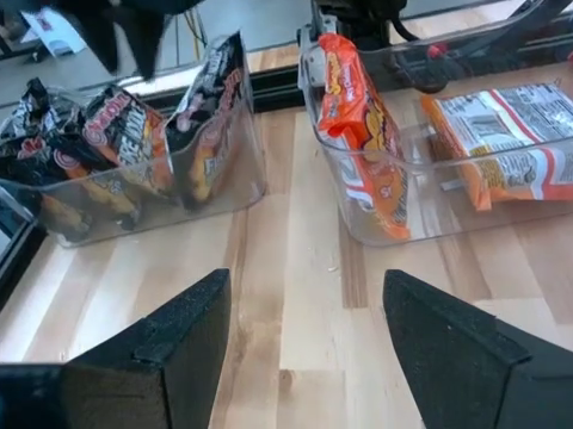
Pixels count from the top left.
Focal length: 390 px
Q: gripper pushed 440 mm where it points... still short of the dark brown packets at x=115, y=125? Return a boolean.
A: false
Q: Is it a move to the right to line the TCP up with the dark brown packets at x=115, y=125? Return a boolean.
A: false
